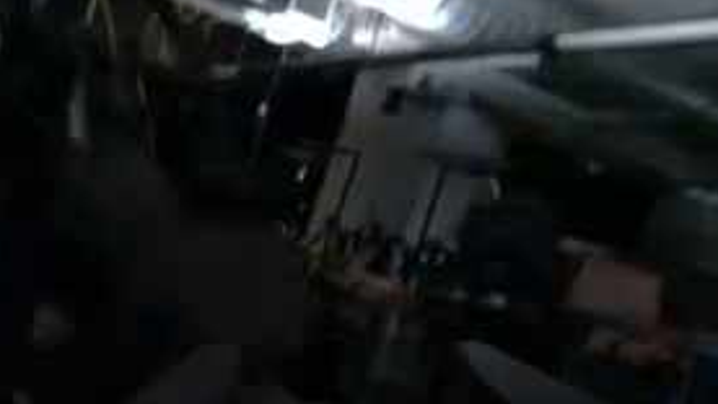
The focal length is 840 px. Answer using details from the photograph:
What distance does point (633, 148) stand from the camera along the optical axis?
5.837m

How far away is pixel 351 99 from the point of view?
5.527 meters

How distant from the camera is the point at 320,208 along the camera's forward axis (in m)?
5.459

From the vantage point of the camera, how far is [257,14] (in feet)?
17.572

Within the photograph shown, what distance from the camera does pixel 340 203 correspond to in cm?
548.0

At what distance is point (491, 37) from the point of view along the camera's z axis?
4.933 meters

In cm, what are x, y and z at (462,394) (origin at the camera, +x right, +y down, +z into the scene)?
(1.2, 2.3, 10.1)

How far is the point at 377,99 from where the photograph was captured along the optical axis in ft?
18.210

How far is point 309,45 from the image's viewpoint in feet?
17.941

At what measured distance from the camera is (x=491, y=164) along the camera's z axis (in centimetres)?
569.4

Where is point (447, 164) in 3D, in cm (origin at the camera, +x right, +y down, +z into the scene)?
(55.8, -24.2, 564.5)

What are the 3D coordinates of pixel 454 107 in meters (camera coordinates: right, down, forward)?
(0.610, -0.617, 5.673)
